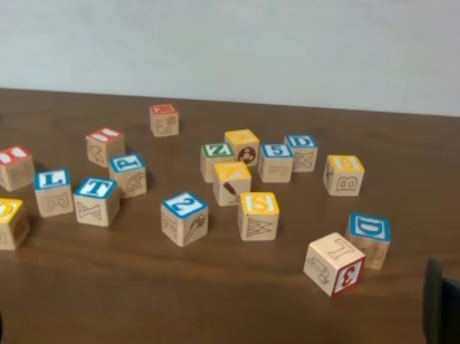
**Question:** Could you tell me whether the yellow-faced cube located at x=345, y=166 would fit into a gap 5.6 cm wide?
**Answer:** yes

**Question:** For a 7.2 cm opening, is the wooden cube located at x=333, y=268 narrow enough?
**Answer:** yes

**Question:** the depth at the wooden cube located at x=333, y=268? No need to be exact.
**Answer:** around 30 cm

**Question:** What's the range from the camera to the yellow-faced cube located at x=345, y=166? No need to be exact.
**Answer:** around 41 cm

